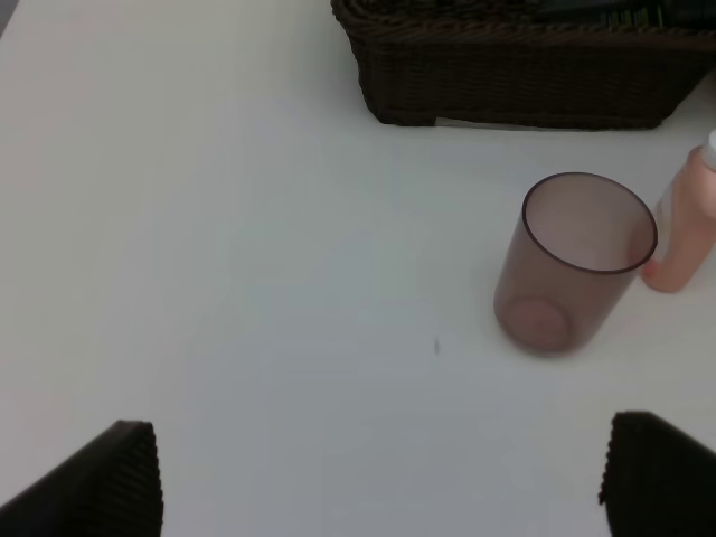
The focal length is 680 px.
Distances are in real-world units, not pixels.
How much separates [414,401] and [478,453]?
0.156 feet

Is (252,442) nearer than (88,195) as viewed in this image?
Yes

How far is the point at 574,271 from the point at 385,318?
0.14 m

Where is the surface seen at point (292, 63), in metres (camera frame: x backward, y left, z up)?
(-0.612, 0.057, 0.179)

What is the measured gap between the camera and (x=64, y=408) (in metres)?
0.40

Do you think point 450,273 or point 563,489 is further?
point 450,273

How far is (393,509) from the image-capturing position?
1.219ft

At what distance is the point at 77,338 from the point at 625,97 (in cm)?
42.7

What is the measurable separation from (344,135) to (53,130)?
23.1 centimetres

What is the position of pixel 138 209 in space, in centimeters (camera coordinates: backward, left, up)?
(-49.8, 15.9, 3.9)

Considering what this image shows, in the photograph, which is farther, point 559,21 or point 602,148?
point 602,148

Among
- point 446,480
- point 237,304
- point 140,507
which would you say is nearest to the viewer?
point 140,507

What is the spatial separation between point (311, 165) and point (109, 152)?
0.515ft

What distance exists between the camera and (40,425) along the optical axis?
0.39 metres

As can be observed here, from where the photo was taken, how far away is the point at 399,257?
0.48 metres

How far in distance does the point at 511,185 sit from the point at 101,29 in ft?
1.31

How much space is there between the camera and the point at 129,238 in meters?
0.48

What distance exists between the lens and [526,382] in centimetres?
42.4

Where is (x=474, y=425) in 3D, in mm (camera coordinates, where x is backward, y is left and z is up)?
(-404, -70, -96)

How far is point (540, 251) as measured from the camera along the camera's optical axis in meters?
0.36

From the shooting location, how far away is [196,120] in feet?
1.84

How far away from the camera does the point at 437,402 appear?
0.41m

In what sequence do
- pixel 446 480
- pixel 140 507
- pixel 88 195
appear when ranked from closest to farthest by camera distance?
pixel 140 507 < pixel 446 480 < pixel 88 195
